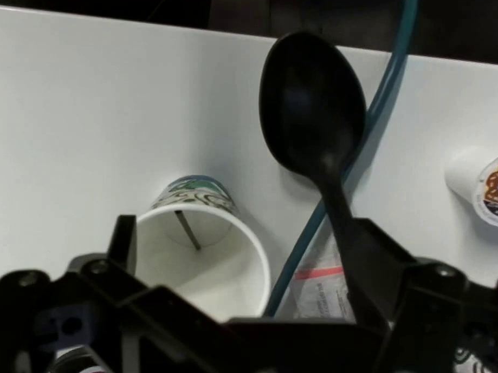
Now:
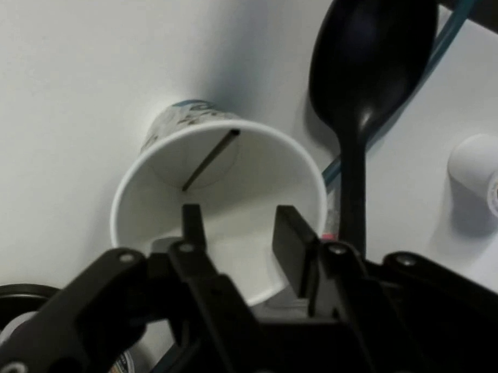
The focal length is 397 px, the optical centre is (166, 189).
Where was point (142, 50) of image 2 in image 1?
[142, 148]
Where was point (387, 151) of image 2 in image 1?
[378, 181]
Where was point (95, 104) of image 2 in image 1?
[118, 195]
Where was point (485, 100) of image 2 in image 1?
[460, 116]
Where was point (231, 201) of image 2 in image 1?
[234, 253]
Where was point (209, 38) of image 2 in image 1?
[190, 128]
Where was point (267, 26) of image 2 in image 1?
[233, 107]
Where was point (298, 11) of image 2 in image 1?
[254, 90]
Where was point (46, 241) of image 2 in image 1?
hidden
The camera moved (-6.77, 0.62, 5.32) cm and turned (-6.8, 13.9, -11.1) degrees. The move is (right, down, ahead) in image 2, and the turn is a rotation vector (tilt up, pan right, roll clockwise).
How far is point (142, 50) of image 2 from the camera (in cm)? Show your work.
Match in image 1: (142, 148)
Lens distortion: small
With the camera's turn undone = (142, 148) rotated by (6.8, -13.9, 11.1) degrees = (55, 83)
Shift in x = 55 − 142 = -87 px
Pixels from centre = 55 − 166 = -111 px
Depth = (focal length × move right − pixels from centre × move ahead) / shift = (397 × (-6.77) − (-111) × 5.32) / (-87) = (-2687.69 − (-590.52)) / (-87) = -2097.17 / (-87) = 24.1 cm
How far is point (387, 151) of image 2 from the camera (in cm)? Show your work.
Match in image 1: (378, 181)
Lens distortion: small
With the camera's turn undone = (378, 181) rotated by (6.8, -13.9, 11.1) degrees = (270, 165)
Shift in x = 270 − 387 = -117 px
Pixels from centre = 270 − 166 = 104 px
Depth = (focal length × move right − pixels from centre × move ahead) / shift = (397 × (-6.77) − 104 × 5.32) / (-117) = (-2687.69 − 553.28) / (-117) = -3240.97 / (-117) = 27.7 cm
